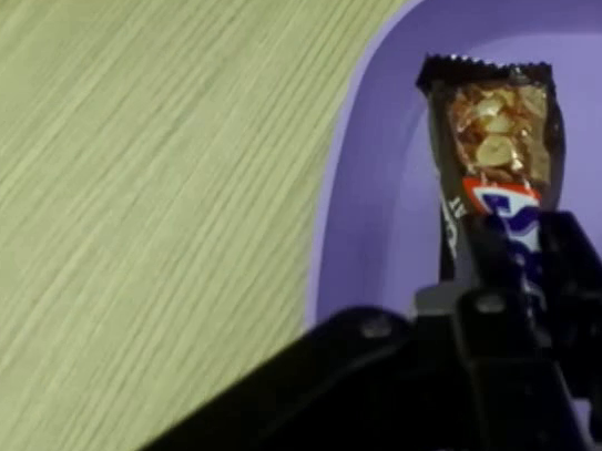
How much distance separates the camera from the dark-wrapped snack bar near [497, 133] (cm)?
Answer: Close to 17 centimetres.
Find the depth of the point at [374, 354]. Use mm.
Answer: Approximately 114 millimetres.
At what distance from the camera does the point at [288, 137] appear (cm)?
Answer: 29 centimetres.
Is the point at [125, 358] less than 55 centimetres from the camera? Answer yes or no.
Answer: yes
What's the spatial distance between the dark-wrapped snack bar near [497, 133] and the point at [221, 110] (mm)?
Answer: About 150 millimetres, straight-line.
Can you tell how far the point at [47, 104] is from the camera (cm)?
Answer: The camera is 32 centimetres from the point at [47, 104].
